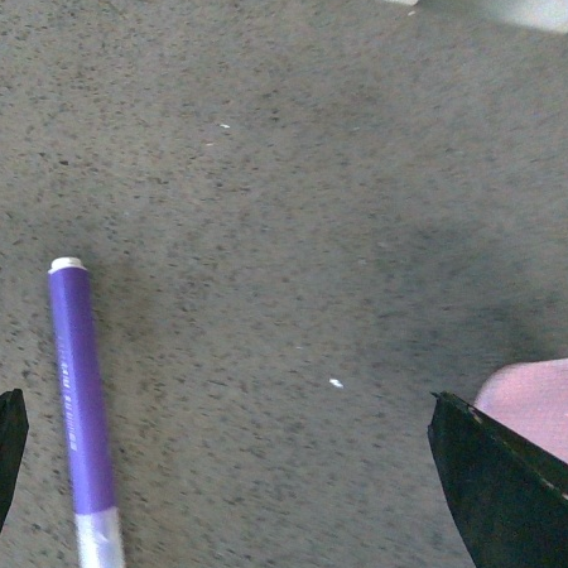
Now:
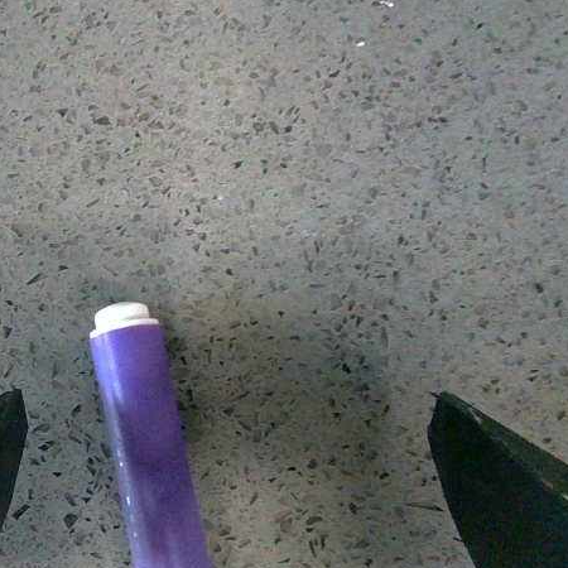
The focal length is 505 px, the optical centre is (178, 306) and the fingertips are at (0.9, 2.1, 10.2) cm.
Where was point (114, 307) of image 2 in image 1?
[63, 258]
